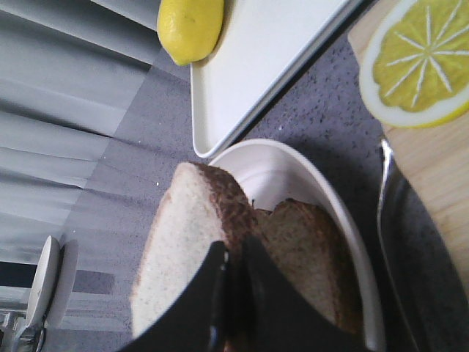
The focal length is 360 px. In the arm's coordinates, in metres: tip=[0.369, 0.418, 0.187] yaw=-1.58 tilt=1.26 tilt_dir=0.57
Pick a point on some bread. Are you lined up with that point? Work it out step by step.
Bread: at (204, 208)
Spot straight below the gripper: (357, 285)
Error right in the picture ~ -0.024 m
Error up in the picture ~ 0.031 m
Picture right, in the arm's axes = (cos(yaw), sin(yaw)) = (cos(-1.58), sin(-1.58)) = (-0.009, -1.000)
Picture up, in the arm's axes = (-sin(yaw), cos(yaw)) = (1.000, -0.009)
Move = error right * picture right + error up * picture up = -0.024 * (-0.009, -1.000) + 0.031 * (1.000, -0.009) = (0.031, 0.024) m
Target = tip + move = (0.369, 0.418) + (0.031, 0.024) = (0.400, 0.442) m
Length of the move = sqrt(0.031**2 + 0.024**2) = 0.039 m
Lined up (within 0.02 m)? 0.039 >= 0.02, so no
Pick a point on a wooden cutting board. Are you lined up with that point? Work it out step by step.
Wooden cutting board: at (432, 155)
Spot straight below the gripper: (357, 285)
Error right in the picture ~ 0.044 m
Error up in the picture ~ 0.033 m
Picture right, in the arm's axes = (cos(yaw), sin(yaw)) = (cos(-1.58), sin(-1.58)) = (-0.009, -1.000)
Picture up, in the arm's axes = (-sin(yaw), cos(yaw)) = (1.000, -0.009)
Move = error right * picture right + error up * picture up = 0.044 * (-0.009, -1.000) + 0.033 * (1.000, -0.009) = (0.033, -0.044) m
Target = tip + move = (0.369, 0.418) + (0.033, -0.044) = (0.402, 0.374) m
Length of the move = sqrt(0.033**2 + (-0.044)**2) = 0.055 m
Lined up (within 0.02 m)? 0.055 >= 0.02, so no
